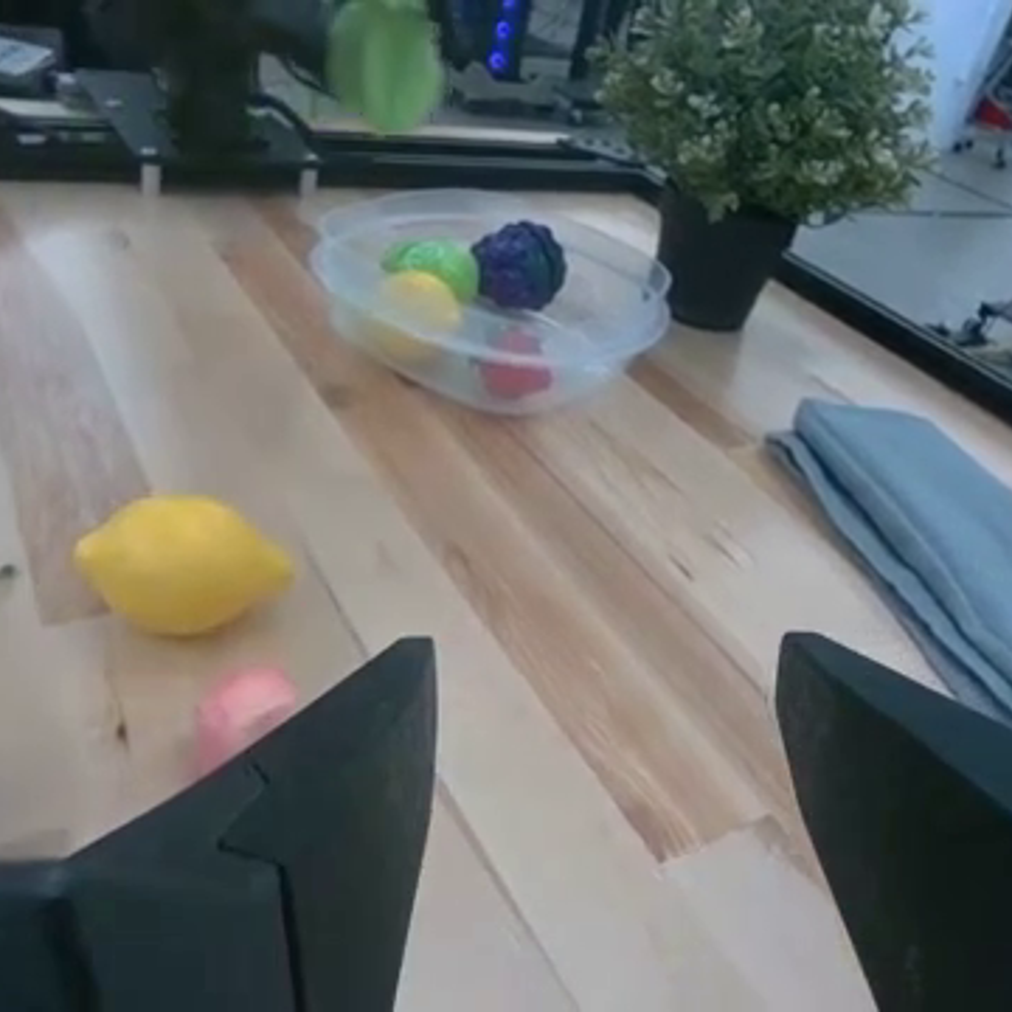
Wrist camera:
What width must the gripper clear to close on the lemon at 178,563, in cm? The real-world width of the lemon at 178,563 is close to 4.5 centimeters.
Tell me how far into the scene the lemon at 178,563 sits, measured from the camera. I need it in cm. The distance from the camera to the lemon at 178,563 is 26.5 centimeters.
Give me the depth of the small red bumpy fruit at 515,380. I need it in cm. The distance between the lens and the small red bumpy fruit at 515,380 is 42.3 centimeters.
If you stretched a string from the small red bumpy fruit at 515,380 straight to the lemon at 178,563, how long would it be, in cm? The segment joining the small red bumpy fruit at 515,380 and the lemon at 178,563 has a length of 20.0 centimeters.
